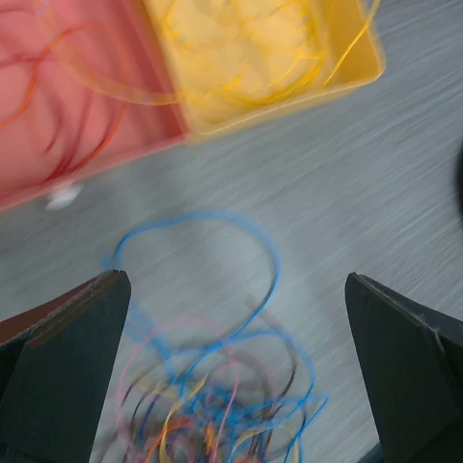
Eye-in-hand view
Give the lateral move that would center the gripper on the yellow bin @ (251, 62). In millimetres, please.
Right by 11 millimetres

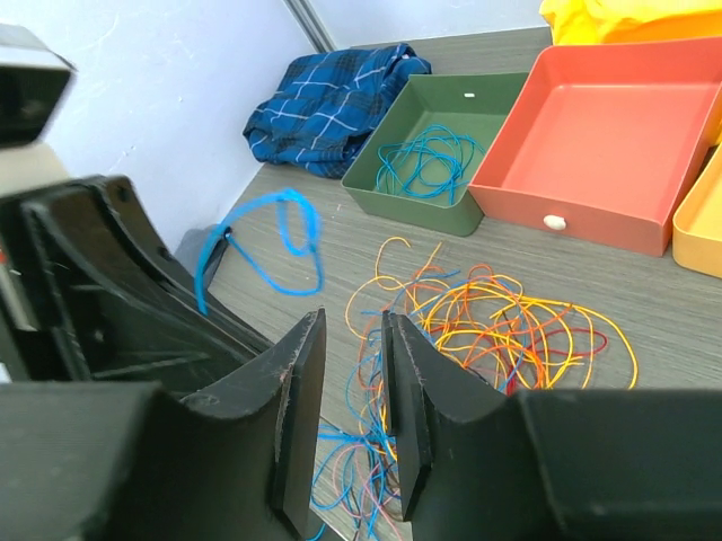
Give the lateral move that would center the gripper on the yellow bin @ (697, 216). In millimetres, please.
Right by 302 millimetres

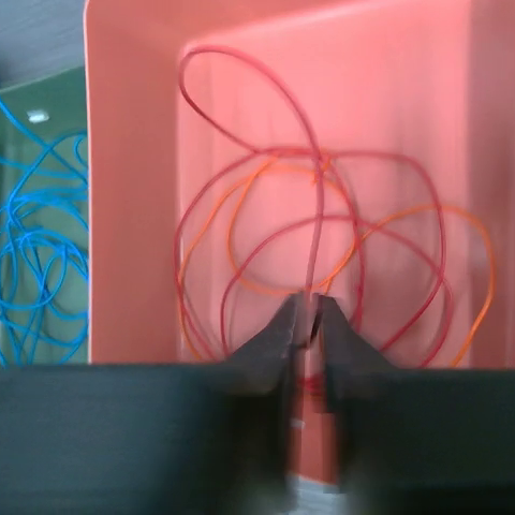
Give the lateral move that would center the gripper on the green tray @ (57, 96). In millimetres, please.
Left by 144 millimetres

